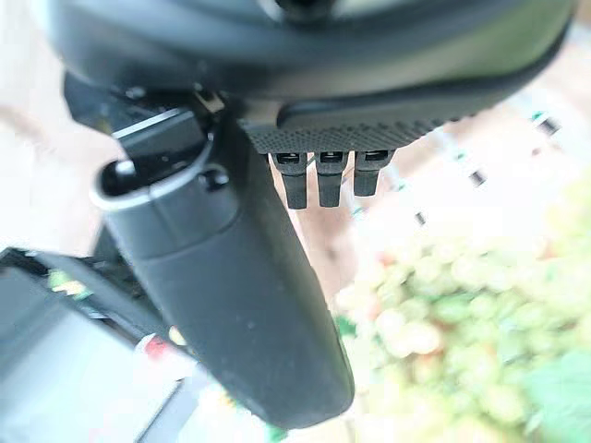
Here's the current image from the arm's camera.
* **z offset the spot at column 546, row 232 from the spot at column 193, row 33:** 19 cm
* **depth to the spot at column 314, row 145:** 8 cm
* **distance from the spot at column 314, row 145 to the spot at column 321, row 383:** 7 cm
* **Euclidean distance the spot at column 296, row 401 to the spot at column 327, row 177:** 11 cm
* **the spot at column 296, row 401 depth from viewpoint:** 9 cm
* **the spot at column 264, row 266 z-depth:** 6 cm
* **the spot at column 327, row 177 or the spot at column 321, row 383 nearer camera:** The spot at column 321, row 383
